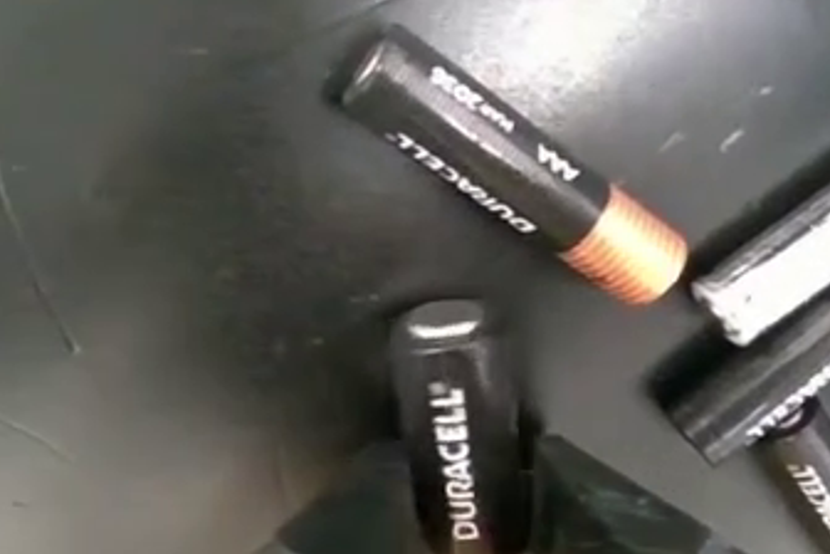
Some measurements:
How long is the black-and-copper Duracell battery at (411, 95) in reality? 4.3 centimetres.
The black-and-copper Duracell battery at (411, 95): how wide? 1.0 centimetres.
